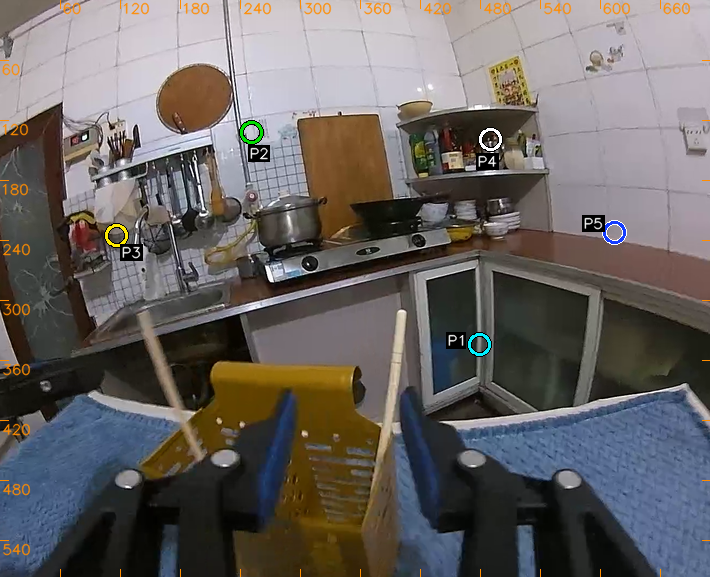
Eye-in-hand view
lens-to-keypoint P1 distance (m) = 1.3
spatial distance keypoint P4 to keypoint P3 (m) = 1.8
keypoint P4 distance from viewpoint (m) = 1.4
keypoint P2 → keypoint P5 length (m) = 1.7
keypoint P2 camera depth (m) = 1.4
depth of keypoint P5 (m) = 1.1
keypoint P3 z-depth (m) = 1.2
